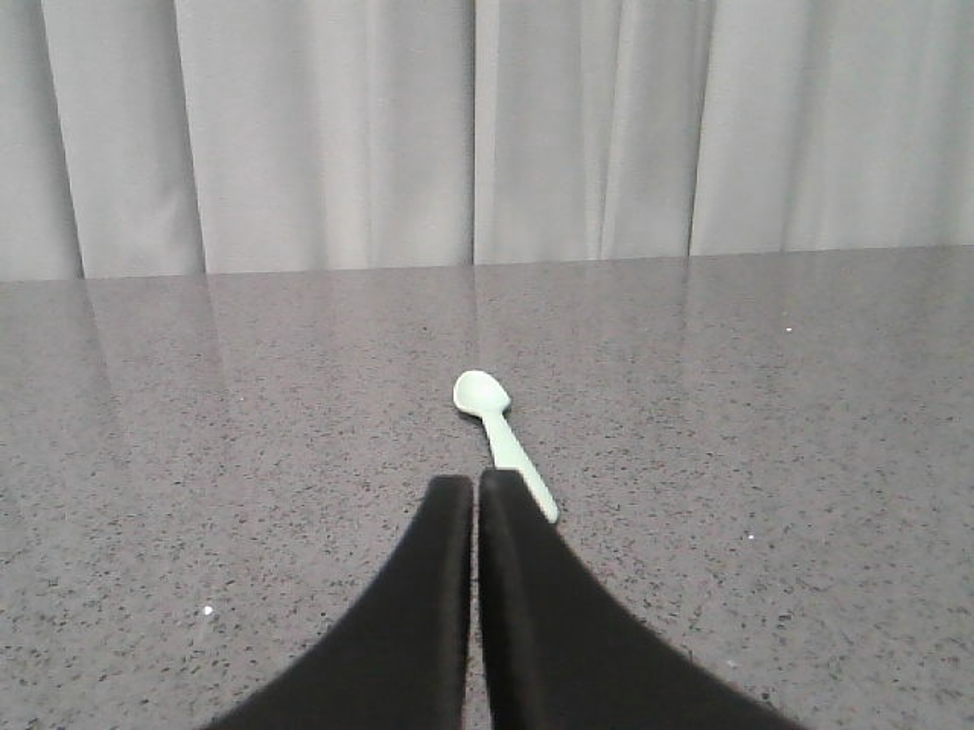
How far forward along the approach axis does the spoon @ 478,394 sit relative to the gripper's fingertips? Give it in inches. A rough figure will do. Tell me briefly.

12 in ahead.

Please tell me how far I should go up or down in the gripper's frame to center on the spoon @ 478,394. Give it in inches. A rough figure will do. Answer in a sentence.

You'd move 5 in down.

